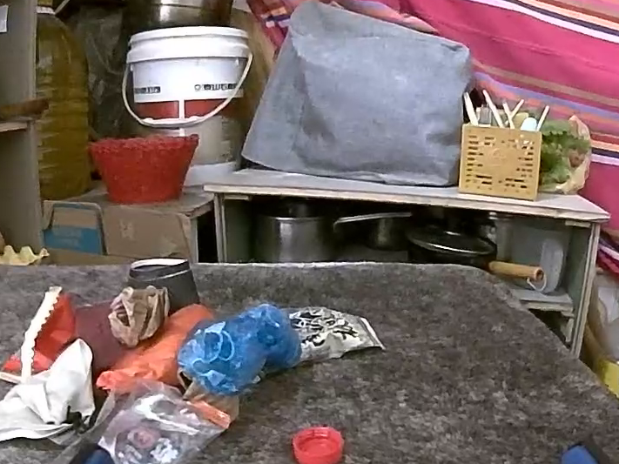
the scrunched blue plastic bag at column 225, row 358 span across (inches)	1.7
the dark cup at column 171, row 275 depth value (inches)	17.9
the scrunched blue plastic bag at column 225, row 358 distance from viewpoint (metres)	0.321
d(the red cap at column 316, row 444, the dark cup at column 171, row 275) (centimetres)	21.3
